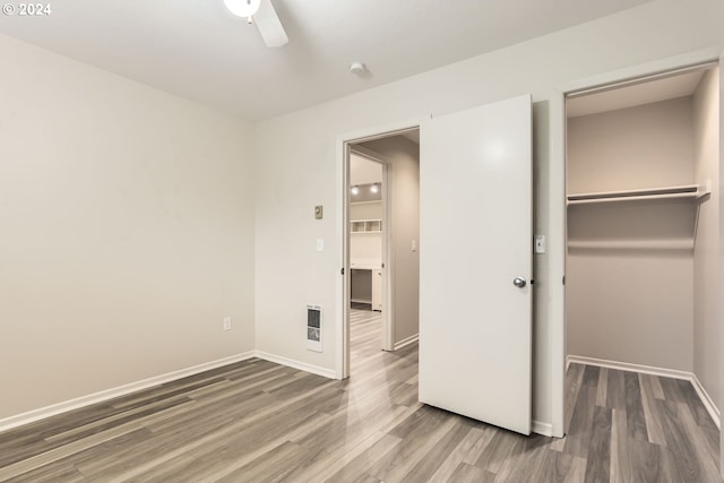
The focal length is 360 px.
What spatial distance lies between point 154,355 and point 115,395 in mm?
374

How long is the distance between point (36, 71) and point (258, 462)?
9.49 ft

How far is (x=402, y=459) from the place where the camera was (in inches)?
77.1

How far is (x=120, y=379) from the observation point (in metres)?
2.83

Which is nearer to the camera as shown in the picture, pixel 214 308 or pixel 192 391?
pixel 192 391

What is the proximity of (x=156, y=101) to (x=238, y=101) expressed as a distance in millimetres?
669

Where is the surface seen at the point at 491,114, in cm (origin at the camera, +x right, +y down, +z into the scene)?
(84, -82, 234)

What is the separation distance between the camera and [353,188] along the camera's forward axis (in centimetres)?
766

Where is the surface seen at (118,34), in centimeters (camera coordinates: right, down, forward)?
(-154, -131, 229)

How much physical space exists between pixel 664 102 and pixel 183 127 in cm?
445

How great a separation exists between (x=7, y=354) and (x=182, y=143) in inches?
78.4

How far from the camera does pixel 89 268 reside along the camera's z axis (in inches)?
106

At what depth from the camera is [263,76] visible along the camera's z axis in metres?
2.83

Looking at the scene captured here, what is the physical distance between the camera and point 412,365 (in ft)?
11.8

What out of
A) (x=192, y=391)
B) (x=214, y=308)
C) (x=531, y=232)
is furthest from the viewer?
(x=214, y=308)

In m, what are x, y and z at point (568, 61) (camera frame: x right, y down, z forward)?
(1.26, -1.10, 2.21)

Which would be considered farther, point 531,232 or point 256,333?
point 256,333

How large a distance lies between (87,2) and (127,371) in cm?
254

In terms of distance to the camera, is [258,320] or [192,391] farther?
[258,320]

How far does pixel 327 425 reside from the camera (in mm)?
2340

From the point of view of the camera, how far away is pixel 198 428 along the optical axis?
2309 mm

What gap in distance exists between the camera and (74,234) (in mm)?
2609

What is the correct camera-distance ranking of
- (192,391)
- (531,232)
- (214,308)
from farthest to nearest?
(214,308) > (192,391) > (531,232)
